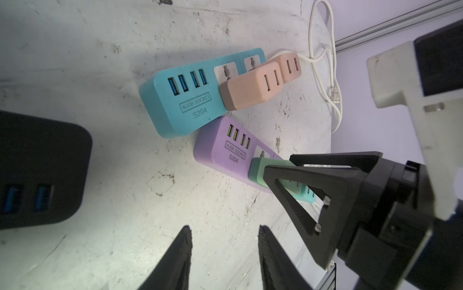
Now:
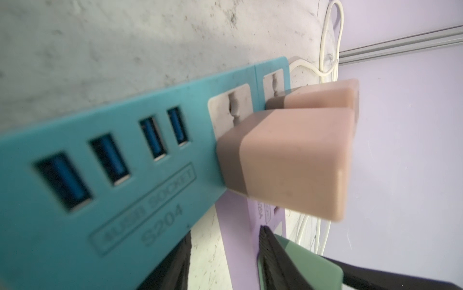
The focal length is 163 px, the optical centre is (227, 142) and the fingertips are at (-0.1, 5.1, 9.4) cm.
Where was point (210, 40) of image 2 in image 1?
[214, 44]
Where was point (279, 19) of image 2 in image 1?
[261, 25]
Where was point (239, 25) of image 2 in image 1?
[231, 34]
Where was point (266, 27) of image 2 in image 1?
[251, 32]
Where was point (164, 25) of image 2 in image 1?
[192, 40]
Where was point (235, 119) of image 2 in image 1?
[228, 78]
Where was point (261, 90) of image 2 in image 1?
[243, 65]
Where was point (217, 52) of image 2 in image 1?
[219, 50]
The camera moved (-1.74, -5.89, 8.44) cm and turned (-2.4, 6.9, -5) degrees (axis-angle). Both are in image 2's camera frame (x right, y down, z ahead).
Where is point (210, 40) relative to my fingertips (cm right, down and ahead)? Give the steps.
In image 1: (214, 44)
Lens distortion: small
With the camera's turn undone = (214, 44) rotated by (2.4, -6.9, 5) degrees = (203, 31)
Parallax in y = 31 - 40 = -9 px, too small to triangulate
Estimated depth ~ 10.5 cm
Right of the camera ~ -1.1 cm
Down from the camera ~ -6.2 cm
Offset = (right, down, depth) - fingertips = (-1.1, -6.2, 10.5) - (-0.1, 5.1, 9.4) = (-1.0, -11.3, 1.1) cm
If I closed now, would that point be between the fingertips? no
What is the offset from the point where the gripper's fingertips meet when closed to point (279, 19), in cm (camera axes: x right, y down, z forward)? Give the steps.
In image 1: (261, 25)
Lens distortion: small
With the camera's turn undone = (261, 25) rotated by (2.4, -6.9, 5) degrees = (252, 20)
Parallax in x = 252 - 279 = -27 px
Pixels from centre = 252 - 227 = 25 px
Depth = (focal length * move right - pixels from centre * move ahead) / parallax = (163 * (-1.74) - 25 * 8.44) / (-27) = (-283.62 - 211) / (-27) = -494.62 / (-27) = 18.3 cm
Right of the camera ~ 5.8 cm
Down from the camera ~ -12.9 cm
Offset = (right, down, depth) - fingertips = (5.8, -12.9, 18.3) - (-0.1, 5.1, 9.4) = (5.9, -18.0, 8.9) cm
If I closed now, would that point be between the fingertips? no
